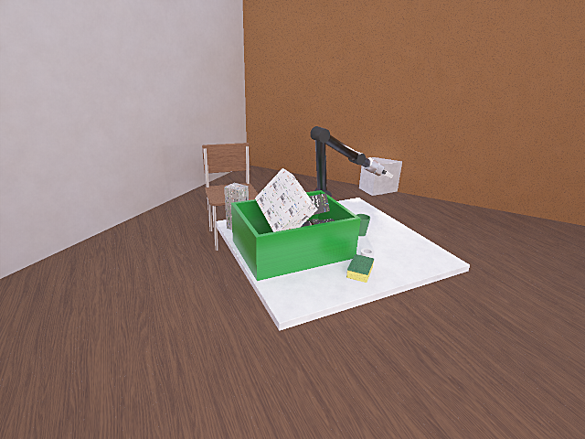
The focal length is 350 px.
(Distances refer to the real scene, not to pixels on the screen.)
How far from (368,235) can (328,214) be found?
209mm

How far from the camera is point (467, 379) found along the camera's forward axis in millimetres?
1959

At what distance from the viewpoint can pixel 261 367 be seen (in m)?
1.989

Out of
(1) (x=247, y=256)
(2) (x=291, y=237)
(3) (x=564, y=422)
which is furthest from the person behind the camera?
(3) (x=564, y=422)

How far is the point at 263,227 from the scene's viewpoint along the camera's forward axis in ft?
4.772

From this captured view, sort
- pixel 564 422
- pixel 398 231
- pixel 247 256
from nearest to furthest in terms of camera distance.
pixel 247 256
pixel 398 231
pixel 564 422

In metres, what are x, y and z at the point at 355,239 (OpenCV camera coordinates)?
(0.233, 0.073, 1.302)

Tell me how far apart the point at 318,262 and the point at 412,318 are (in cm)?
143.1

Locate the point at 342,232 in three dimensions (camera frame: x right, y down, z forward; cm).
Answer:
(18.0, 4.8, 126.3)

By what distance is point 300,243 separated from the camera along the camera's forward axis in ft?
3.947

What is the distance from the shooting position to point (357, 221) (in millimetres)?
1272

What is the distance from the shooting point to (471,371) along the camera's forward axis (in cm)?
200.5

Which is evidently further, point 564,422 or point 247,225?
point 564,422

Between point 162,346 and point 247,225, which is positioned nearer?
point 247,225

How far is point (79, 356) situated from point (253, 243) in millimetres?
1569

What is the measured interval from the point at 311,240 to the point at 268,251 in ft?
0.524

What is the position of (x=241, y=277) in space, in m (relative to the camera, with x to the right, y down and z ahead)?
(-0.400, 0.458, 2.763)

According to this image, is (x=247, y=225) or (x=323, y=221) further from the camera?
(x=323, y=221)

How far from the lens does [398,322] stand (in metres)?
2.356

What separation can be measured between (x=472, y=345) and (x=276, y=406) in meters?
1.285

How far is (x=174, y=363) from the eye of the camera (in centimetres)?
199.3

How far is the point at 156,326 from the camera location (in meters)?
2.248

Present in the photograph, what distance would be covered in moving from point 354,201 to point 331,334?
0.915m
